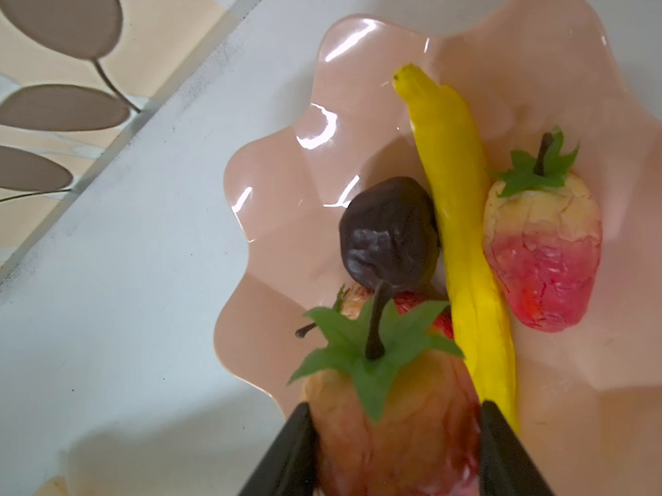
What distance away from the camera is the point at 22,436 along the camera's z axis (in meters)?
0.546

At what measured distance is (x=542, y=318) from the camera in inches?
5.37

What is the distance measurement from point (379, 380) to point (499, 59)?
13.4 centimetres

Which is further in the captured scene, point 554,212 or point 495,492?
point 554,212

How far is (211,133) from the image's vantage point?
323mm

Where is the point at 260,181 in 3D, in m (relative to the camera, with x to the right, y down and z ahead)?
(-0.040, -0.038, 0.214)

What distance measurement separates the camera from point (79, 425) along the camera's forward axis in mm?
465

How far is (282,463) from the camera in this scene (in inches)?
3.11

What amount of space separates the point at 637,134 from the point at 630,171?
0.57 inches

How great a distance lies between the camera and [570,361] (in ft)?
0.498

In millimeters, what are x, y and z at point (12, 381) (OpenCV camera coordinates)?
(-412, 163, 560)

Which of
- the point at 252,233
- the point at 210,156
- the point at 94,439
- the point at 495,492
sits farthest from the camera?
the point at 94,439

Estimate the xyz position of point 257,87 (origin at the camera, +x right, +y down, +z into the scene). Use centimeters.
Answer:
(-5.8, -12.4, 29.0)

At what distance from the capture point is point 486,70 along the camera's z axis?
141mm

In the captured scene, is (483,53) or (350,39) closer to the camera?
(483,53)

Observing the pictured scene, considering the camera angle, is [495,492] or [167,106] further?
[167,106]

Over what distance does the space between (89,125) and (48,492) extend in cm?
37.4

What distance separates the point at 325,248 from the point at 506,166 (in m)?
0.124

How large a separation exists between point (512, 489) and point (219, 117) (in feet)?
1.059

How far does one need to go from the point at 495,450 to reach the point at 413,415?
0.062 ft

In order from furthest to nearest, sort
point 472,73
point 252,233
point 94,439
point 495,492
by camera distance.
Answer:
point 94,439, point 252,233, point 472,73, point 495,492

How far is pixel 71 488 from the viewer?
1.572 feet

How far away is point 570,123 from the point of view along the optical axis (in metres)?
0.127
